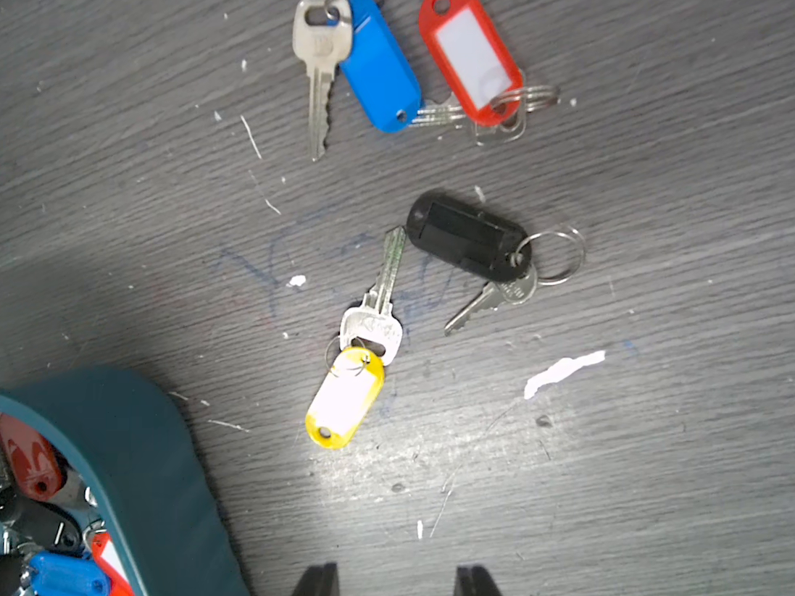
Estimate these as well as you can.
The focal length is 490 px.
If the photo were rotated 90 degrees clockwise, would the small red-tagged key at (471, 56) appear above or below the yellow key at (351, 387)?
Below.
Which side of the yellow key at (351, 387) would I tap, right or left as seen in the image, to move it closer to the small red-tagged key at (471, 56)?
Left.
